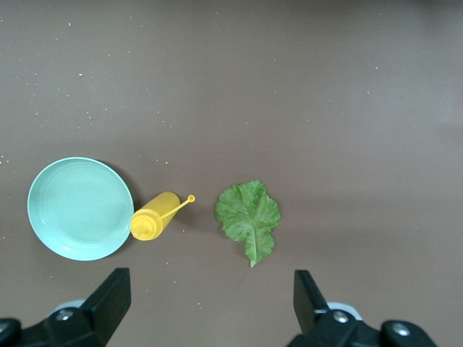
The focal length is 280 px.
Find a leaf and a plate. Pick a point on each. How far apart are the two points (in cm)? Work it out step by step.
Leaf: at (248, 215), depth ≈ 53.7 cm
Plate: at (79, 202), depth ≈ 53.7 cm
Difference in the image plane ≈ 32.6 cm
Depth difference = 53.7 - 53.7 = 0.0 cm
Straight-line distance = √(difference in the image plane² + depth difference²) = √(32.6² + 0.0²) = 32.6 cm
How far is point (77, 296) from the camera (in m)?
0.567
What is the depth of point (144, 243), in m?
0.553
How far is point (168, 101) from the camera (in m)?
0.516
